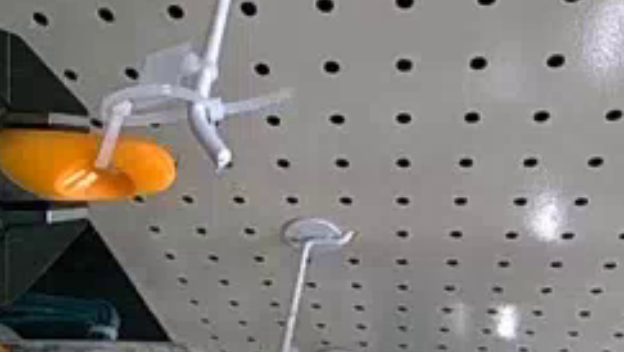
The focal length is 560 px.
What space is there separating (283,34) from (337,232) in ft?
0.43

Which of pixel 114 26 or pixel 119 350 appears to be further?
pixel 119 350

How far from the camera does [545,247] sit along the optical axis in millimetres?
307

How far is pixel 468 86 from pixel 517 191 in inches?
2.92

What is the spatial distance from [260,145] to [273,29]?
0.07 meters

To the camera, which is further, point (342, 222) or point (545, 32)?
point (342, 222)

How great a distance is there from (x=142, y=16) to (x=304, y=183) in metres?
0.11

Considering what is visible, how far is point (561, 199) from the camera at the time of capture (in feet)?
0.90

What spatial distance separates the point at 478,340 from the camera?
1.311 feet

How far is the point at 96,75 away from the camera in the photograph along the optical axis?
243 mm

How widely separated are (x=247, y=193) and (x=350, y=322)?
152 millimetres

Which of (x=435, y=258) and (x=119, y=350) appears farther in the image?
(x=435, y=258)

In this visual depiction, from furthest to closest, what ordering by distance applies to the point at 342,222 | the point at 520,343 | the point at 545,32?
1. the point at 520,343
2. the point at 342,222
3. the point at 545,32

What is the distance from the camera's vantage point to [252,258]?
1.132 feet

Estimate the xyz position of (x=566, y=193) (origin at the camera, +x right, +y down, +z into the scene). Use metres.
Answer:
(0.124, 0.009, 0.271)

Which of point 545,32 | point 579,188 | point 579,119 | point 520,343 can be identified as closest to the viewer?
point 545,32

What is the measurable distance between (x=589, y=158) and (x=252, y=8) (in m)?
0.16

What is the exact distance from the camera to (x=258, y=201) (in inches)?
11.83

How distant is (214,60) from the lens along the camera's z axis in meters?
0.14

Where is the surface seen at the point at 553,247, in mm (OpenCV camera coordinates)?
(133, 40, 307)

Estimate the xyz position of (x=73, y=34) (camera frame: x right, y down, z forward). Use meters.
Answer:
(-0.098, -0.058, 0.227)

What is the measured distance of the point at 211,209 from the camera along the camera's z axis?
31.0 cm

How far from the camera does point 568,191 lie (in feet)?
0.89
